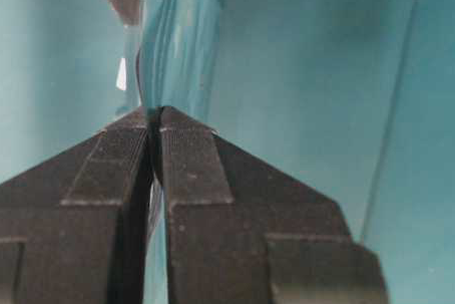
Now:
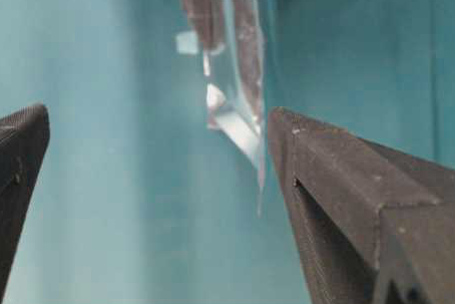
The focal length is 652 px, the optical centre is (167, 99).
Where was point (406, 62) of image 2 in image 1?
[382, 10]
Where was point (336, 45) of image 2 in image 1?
out of view
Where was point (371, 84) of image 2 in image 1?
[335, 33]
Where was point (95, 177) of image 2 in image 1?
out of view
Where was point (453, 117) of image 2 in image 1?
[420, 75]
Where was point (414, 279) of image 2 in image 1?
on the gripper
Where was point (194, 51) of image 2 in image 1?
out of view
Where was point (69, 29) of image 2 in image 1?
out of view
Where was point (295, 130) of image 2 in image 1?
on the gripper
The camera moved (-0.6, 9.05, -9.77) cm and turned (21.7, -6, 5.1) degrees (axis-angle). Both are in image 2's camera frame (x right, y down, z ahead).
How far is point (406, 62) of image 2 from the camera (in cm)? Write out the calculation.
Match in image 1: (382, 10)
Lens distortion: small
Without the rotation = (382, 10) rotated by (-21.7, 6, -5.1) degrees = (467, 239)
Shift in y = 239 - 62 = 177 px
Pixels from centre = 239 - 99 = 140 px
Depth = (focal length · move down - pixels from centre · move ahead) / shift = (652 · 9.05 - 140 · (-9.77)) / 177 = (5900.6 - (-1367.8)) / 177 = 7268.4 / 177 = 41.1 cm
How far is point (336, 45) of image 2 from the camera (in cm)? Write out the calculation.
Match in image 1: out of view, so can't triangulate
Estimated depth ≈ 40.9 cm
